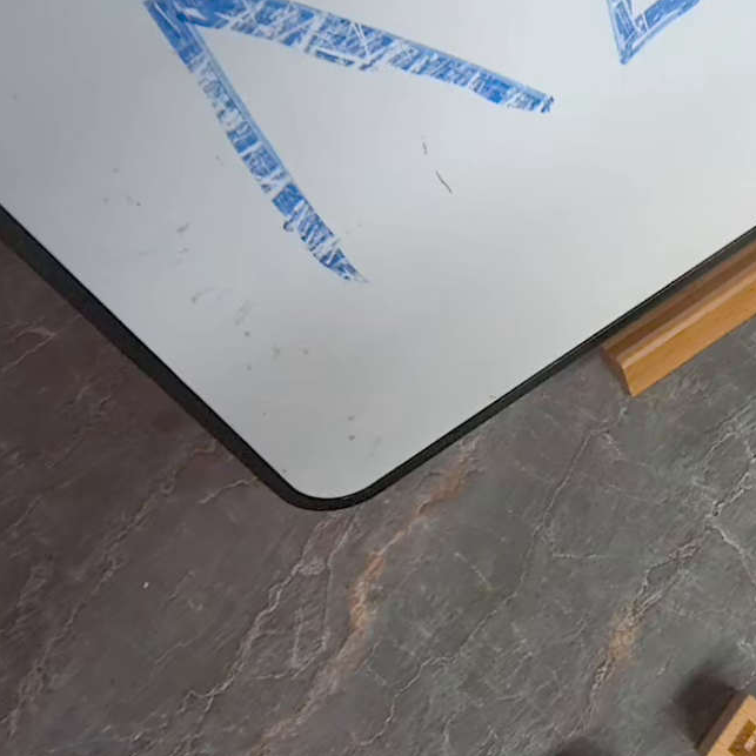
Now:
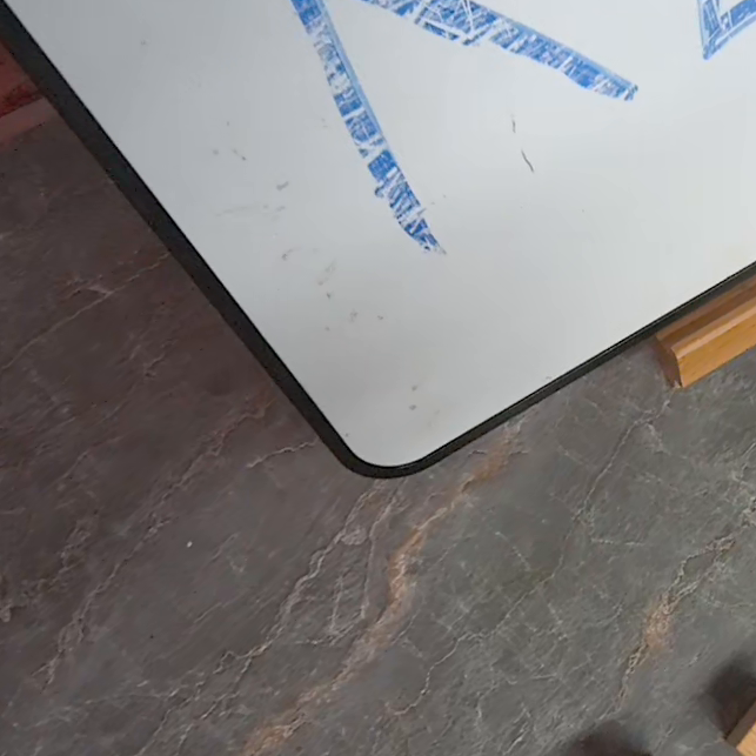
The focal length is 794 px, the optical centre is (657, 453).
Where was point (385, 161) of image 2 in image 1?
[290, 195]
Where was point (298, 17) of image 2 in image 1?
[177, 55]
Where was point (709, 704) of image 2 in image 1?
[679, 715]
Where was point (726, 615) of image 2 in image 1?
[692, 623]
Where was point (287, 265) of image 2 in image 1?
[198, 307]
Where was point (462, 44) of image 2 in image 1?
[359, 69]
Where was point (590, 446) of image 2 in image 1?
[547, 459]
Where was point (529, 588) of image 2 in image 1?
[491, 608]
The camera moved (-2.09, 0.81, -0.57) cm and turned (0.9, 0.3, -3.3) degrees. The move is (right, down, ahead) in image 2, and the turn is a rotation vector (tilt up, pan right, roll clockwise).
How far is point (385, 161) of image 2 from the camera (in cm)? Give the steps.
In image 1: (290, 195)
Lens distortion: small, but non-square pixels can throw off triangulation
Depth by eye ≈ 22.2 cm
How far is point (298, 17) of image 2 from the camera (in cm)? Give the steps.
In image 1: (177, 55)
Lens distortion: small, but non-square pixels can throw off triangulation
Depth by eye ≈ 19.0 cm
